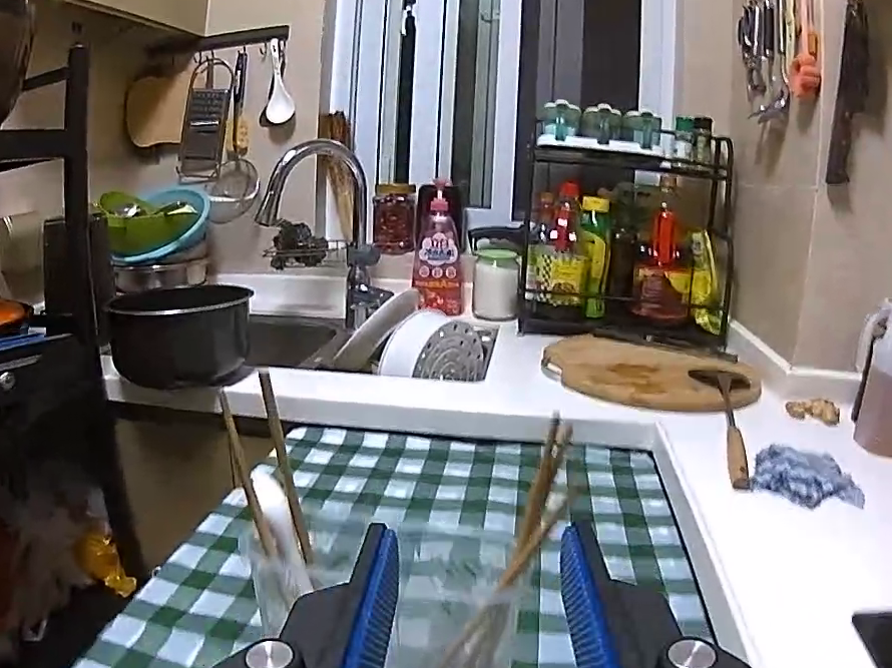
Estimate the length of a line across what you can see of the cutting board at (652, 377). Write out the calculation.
True span ≈ 34.0 cm
Endpoints: (543, 358), (759, 396)
Span in pixels = √((759 − 543)² + (396 − 358)²) = 219 px
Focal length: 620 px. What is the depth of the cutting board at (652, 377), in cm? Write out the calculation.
Depth = focal length × true span / span in pixels = 620 × 34.0 / 219 = 96.3 cm
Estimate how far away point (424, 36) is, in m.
1.254
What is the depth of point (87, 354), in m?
0.783
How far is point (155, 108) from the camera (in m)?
1.218
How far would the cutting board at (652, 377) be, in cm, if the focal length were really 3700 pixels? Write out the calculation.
Depth = focal length × true span / span in pixels = 3700 × 34.0 / 219 = 574.4 cm
